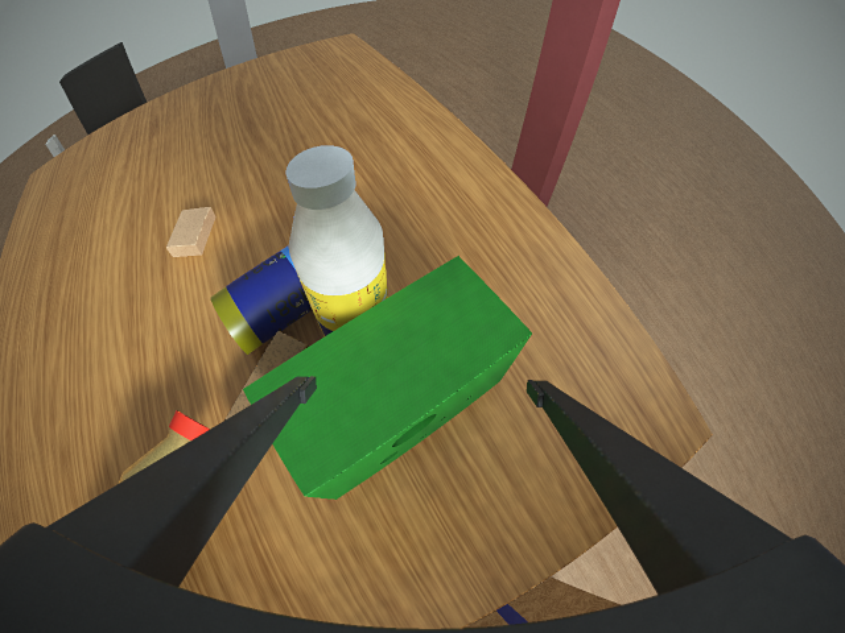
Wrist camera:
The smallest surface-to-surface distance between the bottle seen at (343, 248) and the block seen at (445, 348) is 5 millimeters.
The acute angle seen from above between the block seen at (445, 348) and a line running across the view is 37°.
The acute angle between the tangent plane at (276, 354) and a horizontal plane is 0°.
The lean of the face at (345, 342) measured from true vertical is 90°.
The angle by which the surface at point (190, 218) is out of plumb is 90°.
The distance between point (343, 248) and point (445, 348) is 75 millimeters.
